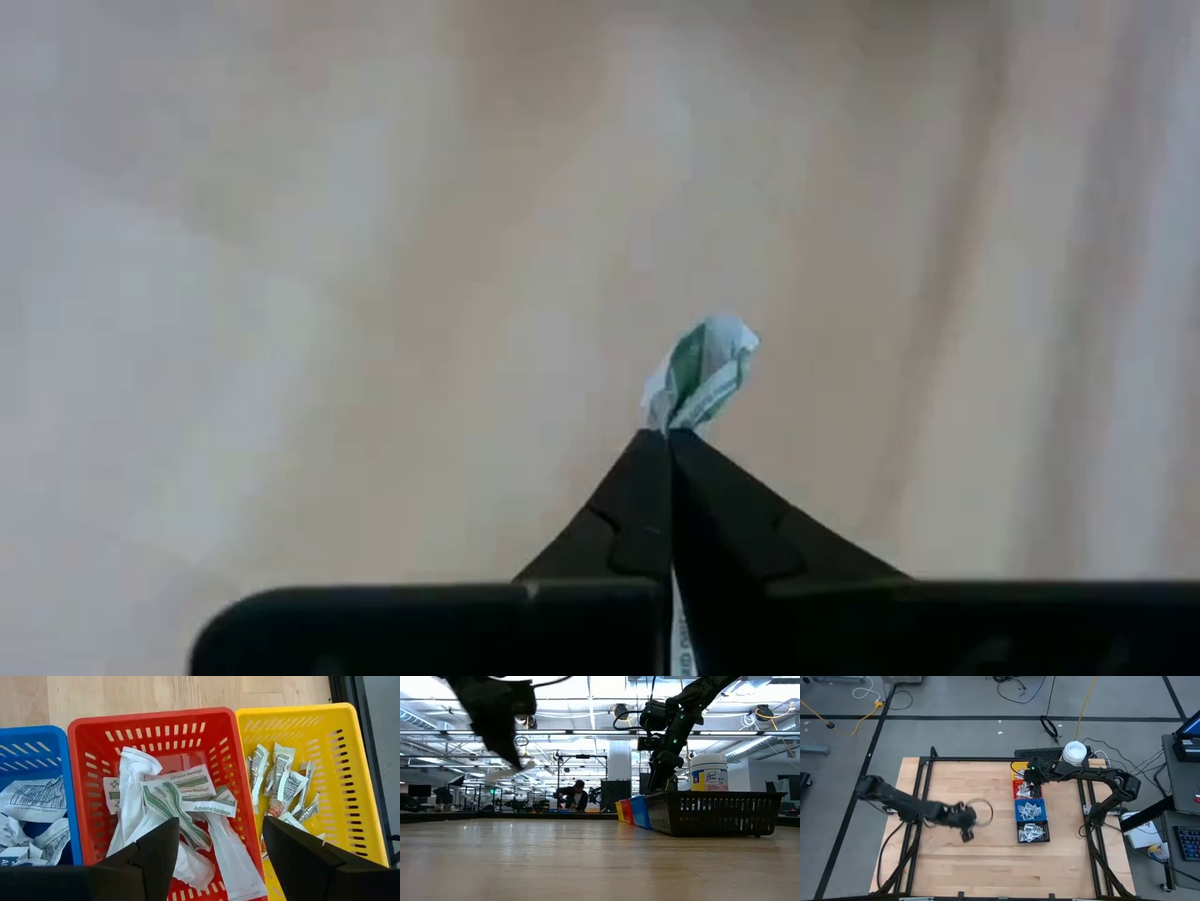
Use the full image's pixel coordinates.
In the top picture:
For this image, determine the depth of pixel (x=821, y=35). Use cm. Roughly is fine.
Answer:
23 cm.
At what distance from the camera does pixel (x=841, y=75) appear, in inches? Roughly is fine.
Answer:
9 in.
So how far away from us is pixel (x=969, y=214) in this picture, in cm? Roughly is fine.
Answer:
21 cm.
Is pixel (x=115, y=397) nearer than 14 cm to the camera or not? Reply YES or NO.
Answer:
NO.
